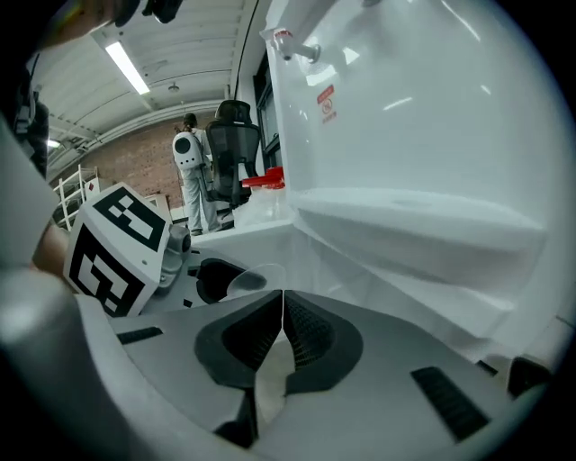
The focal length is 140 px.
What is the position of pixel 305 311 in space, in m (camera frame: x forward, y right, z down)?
(0.077, 0.012, 0.053)

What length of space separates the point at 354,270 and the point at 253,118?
2.604m

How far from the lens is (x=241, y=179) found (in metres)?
1.125

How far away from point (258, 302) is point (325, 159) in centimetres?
17.0

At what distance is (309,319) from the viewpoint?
2.87 inches

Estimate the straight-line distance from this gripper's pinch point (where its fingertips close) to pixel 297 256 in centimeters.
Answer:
17.1

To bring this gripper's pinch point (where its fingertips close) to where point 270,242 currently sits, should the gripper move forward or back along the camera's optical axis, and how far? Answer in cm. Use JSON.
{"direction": "forward", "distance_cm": 14.8}

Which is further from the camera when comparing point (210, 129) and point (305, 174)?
point (210, 129)

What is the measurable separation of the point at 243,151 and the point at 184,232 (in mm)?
1242

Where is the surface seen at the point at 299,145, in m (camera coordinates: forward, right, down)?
(0.187, 0.019, -0.124)

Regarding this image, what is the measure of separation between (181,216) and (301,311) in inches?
139.74

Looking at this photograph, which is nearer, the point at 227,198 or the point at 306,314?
the point at 306,314

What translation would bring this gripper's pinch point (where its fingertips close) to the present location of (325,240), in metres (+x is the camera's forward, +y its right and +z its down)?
(0.042, 0.050, -0.038)

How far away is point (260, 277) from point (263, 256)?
0.088 m

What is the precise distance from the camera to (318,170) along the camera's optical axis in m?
0.178

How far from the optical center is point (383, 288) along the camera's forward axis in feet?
0.946

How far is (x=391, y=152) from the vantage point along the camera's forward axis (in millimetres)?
81

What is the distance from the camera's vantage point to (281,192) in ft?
1.067

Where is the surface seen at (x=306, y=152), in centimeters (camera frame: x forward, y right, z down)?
(18.6, 2.9, -11.1)

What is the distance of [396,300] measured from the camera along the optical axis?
0.831ft

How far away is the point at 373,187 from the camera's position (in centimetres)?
10.6

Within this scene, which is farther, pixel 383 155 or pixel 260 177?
pixel 260 177

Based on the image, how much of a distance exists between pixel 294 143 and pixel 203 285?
8.68 inches

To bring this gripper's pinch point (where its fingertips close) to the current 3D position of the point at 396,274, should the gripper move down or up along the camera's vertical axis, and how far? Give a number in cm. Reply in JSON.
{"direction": "up", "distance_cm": 2.3}

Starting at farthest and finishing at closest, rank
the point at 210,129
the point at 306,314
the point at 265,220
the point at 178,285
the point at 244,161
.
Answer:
the point at 244,161, the point at 210,129, the point at 265,220, the point at 178,285, the point at 306,314

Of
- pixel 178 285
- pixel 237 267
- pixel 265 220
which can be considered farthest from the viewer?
pixel 265 220

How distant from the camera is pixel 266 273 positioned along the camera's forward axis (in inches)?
7.03
